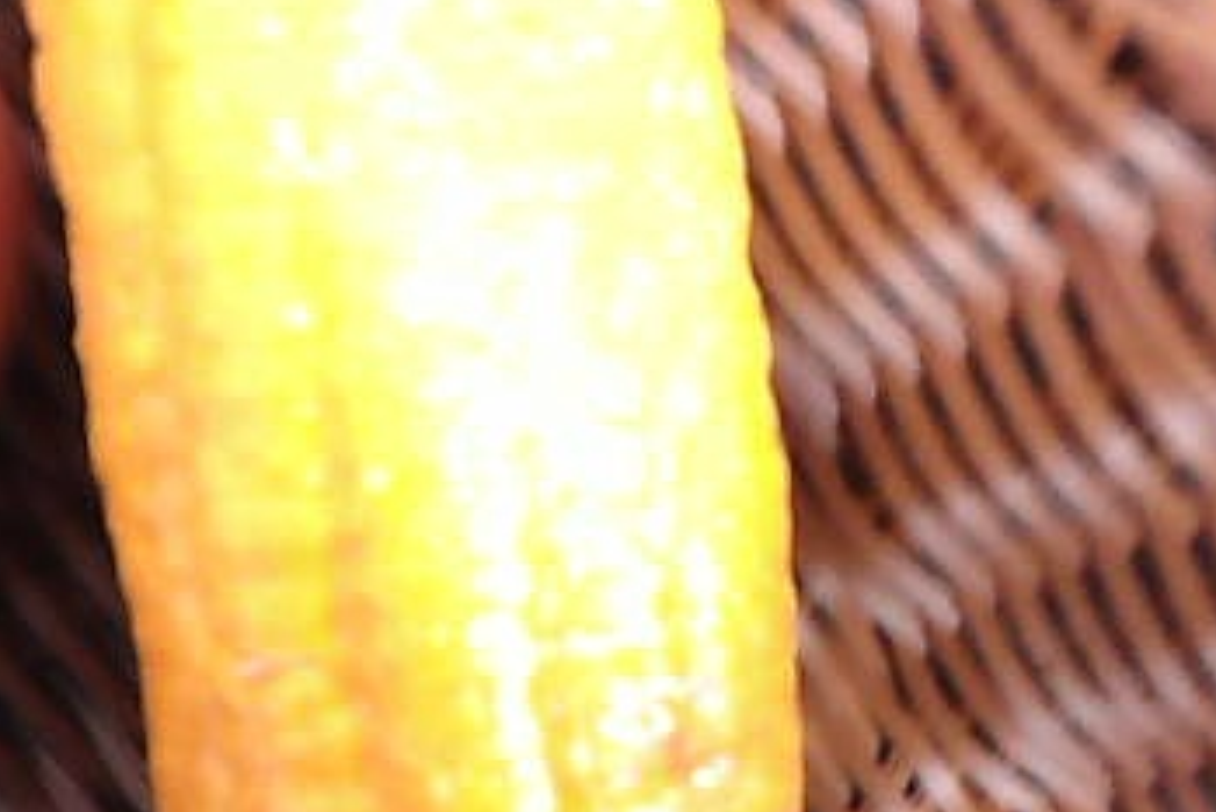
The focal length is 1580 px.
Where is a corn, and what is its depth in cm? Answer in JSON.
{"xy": [444, 521], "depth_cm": 8.2}
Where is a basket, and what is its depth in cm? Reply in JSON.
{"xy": [1102, 521], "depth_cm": 12.7}
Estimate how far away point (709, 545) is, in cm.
8.7
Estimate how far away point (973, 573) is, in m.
0.138
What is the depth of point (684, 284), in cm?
8.7
